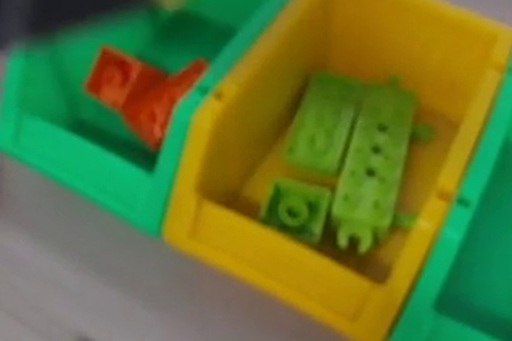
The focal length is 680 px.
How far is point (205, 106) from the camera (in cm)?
31.4
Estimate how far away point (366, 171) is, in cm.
35.8
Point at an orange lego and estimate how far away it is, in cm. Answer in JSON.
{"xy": [118, 74], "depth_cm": 40.5}
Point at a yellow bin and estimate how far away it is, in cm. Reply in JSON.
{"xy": [364, 28], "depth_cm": 38.9}
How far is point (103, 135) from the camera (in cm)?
40.8
